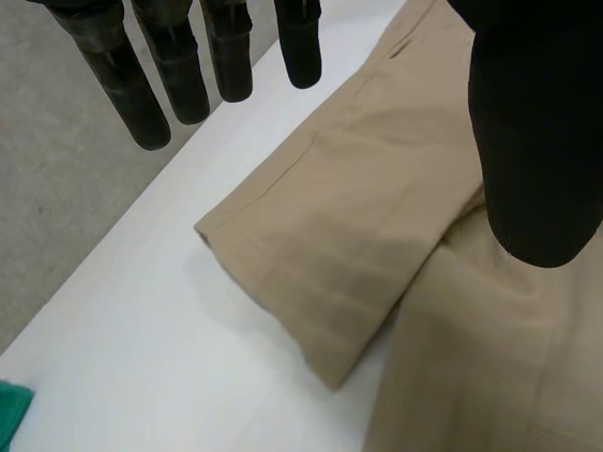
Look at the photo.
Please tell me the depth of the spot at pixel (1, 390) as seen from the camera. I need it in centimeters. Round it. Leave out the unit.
46

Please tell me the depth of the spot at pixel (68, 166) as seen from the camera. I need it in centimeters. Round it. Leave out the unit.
67

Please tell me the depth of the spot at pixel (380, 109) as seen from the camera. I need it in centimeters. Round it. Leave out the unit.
40

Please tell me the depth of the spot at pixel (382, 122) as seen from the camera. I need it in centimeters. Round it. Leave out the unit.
39

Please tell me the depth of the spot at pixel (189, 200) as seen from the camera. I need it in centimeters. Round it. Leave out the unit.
57

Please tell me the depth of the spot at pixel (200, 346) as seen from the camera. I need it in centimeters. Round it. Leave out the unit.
36

